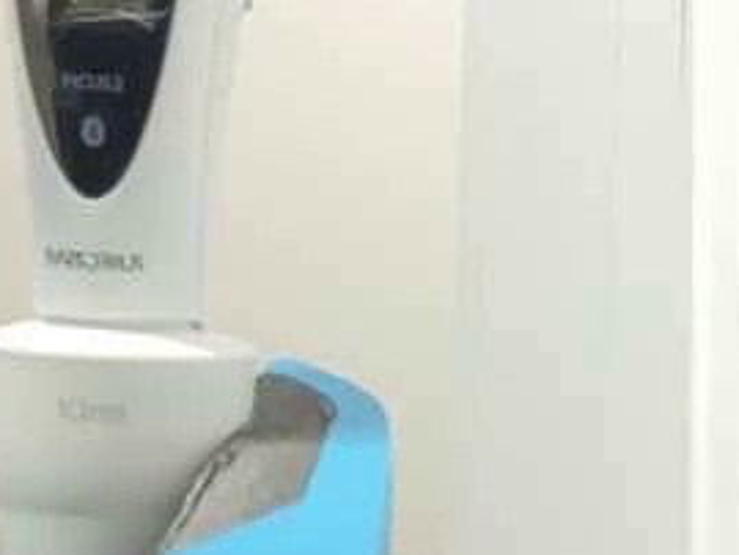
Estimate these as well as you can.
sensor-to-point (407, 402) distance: 1080 millimeters
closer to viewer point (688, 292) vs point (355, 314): point (688, 292)
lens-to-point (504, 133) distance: 509 millimeters
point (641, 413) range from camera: 388 millimeters
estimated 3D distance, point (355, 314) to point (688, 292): 839 millimeters
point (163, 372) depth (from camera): 112 millimeters
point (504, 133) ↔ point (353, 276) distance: 590 millimeters
